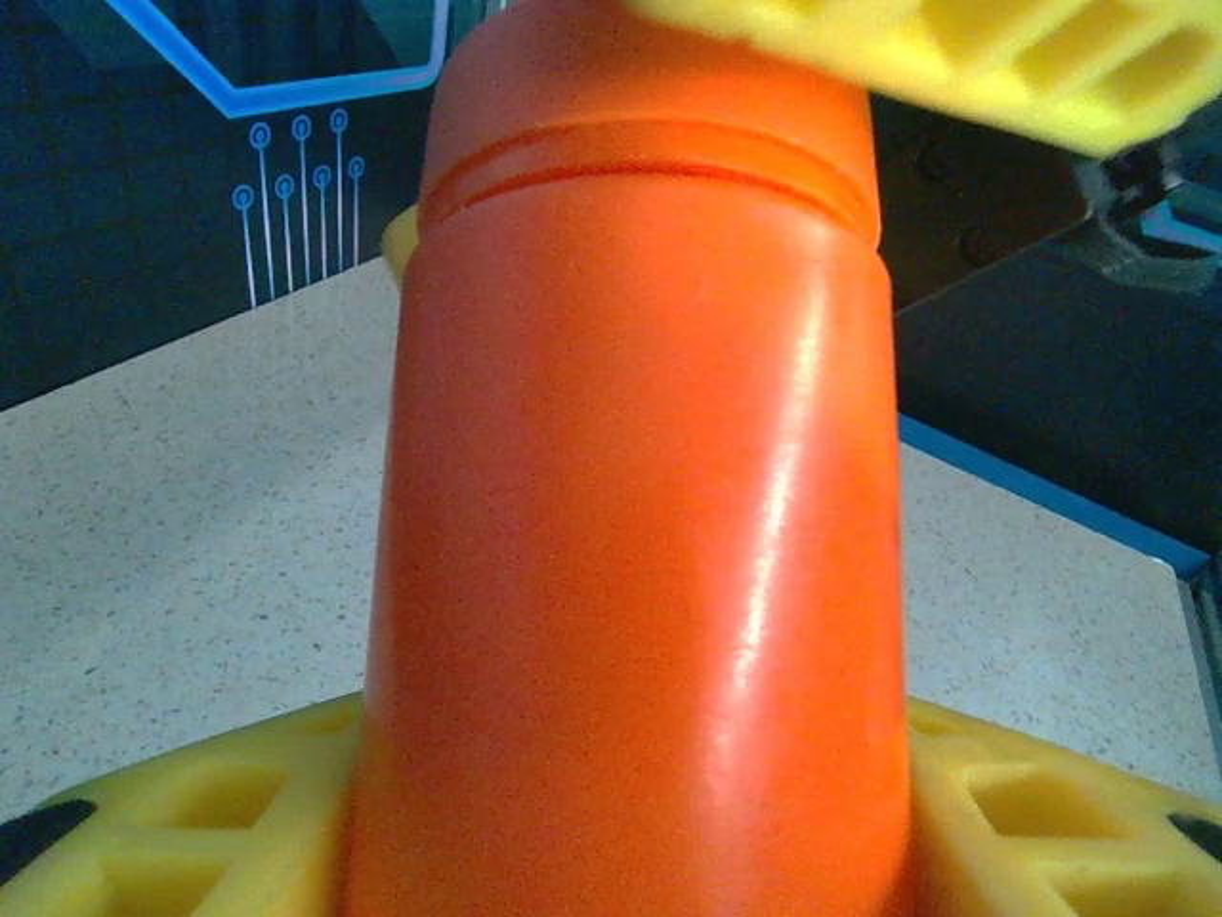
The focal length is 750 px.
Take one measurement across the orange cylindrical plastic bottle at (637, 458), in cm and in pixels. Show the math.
Actual size ≈ 4.5 cm
Edges: (388, 458), (896, 458)
Apparent size = 896 - 388 = 508 px
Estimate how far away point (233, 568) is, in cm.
38.0
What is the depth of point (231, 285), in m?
0.54
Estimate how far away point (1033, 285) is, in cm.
57.9
